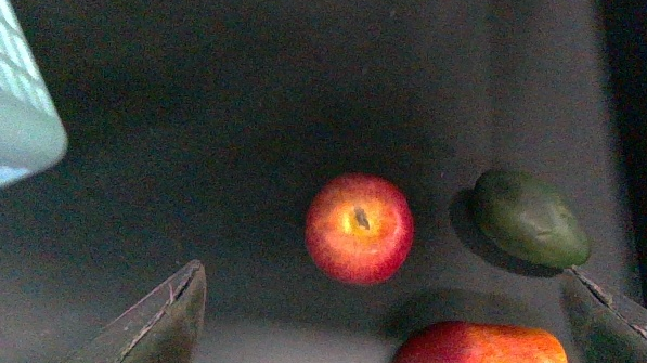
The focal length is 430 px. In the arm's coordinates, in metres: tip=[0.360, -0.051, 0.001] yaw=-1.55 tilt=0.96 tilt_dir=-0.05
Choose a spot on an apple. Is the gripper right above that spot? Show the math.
Apple: pixel (360, 221)
Where the gripper would land: (322, 346)
Error right in the picture ≈ 0.016 m
Error up in the picture ≈ 0.066 m
Picture right, in the arm's axes = (cos(yaw), sin(yaw)) = (cos(-1.55), sin(-1.55)) = (0.021, -1.000)
Picture up, in the arm's axes = (-sin(yaw), cos(yaw)) = (1.000, 0.021)
Move = error right * picture right + error up * picture up = 0.016 * (0.021, -1.000) + 0.066 * (1.000, 0.021) = (0.066, -0.015) m
Target = tip + move = (0.360, -0.051) + (0.066, -0.015) = (0.426, -0.066) m
Distance to move = sqrt(0.066^2 + (-0.015)^2) = 0.068 m
Lined up (within 0.02 m)? 0.068 >= 0.02, so no
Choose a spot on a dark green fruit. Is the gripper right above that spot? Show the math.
Dark green fruit: pixel (521, 212)
Where the gripper would land: (322, 346)
Error right in the picture ≈ 0.124 m
Error up in the picture ≈ 0.081 m
Picture right, in the arm's axes = (cos(yaw), sin(yaw)) = (cos(-1.55), sin(-1.55)) = (0.021, -1.000)
Picture up, in the arm's axes = (-sin(yaw), cos(yaw)) = (1.000, 0.021)
Move = error right * picture right + error up * picture up = 0.124 * (0.021, -1.000) + 0.081 * (1.000, 0.021) = (0.084, -0.122) m
Target = tip + move = (0.360, -0.051) + (0.084, -0.122) = (0.444, -0.173) m
Distance to move = sqrt(0.084^2 + (-0.122)^2) = 0.148 m
Lined up (within 0.02 m)? 0.148 >= 0.02, so no
